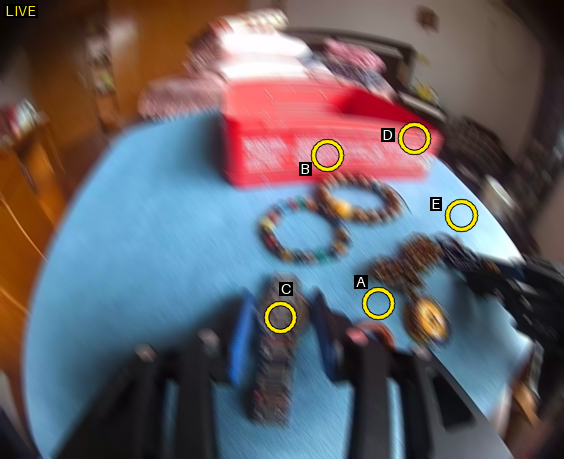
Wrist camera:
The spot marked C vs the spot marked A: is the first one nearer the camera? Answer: yes
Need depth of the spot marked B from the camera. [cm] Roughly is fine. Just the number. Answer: 18
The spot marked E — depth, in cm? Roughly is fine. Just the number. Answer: 19
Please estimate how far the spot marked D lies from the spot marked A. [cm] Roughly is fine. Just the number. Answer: 18
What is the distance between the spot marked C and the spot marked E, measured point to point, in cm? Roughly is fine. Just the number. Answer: 24
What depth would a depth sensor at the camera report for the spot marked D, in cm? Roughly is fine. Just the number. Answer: 18
